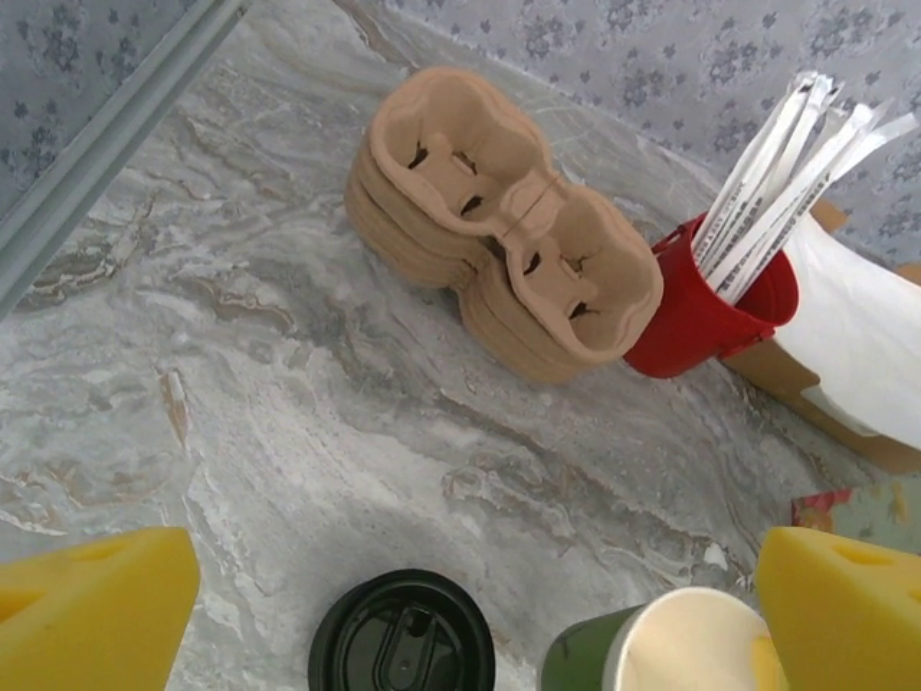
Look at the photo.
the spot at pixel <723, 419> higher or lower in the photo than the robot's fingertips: higher
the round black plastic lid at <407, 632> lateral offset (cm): 3.6 to the left
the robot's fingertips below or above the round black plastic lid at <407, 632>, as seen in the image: above
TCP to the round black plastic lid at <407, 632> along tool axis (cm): 14.0
